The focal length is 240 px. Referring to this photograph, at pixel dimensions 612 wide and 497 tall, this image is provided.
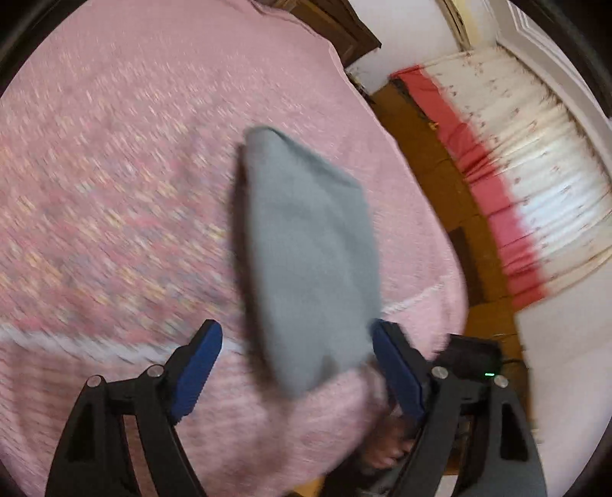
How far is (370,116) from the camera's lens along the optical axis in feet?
2.251

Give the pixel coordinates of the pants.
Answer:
[310, 249]

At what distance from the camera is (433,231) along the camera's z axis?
56.0 centimetres

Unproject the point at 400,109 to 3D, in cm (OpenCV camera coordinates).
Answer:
(97.0, -140.1, 167.3)

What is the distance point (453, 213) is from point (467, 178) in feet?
1.022

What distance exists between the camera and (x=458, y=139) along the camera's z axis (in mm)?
1425

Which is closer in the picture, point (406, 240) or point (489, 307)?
point (406, 240)

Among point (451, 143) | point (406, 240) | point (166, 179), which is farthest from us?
point (451, 143)

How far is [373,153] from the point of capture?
1.478 feet

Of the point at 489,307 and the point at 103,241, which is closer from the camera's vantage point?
the point at 103,241

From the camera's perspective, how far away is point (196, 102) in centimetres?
15.2

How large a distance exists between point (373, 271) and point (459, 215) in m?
1.641

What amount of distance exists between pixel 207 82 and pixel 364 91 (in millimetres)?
2219

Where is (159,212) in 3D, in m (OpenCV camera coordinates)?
(-0.071, -0.025, 0.107)

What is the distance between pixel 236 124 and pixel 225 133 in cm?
2.1

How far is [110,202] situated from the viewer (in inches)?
3.49

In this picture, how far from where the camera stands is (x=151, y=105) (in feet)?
0.393

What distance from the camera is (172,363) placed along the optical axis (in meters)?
0.073
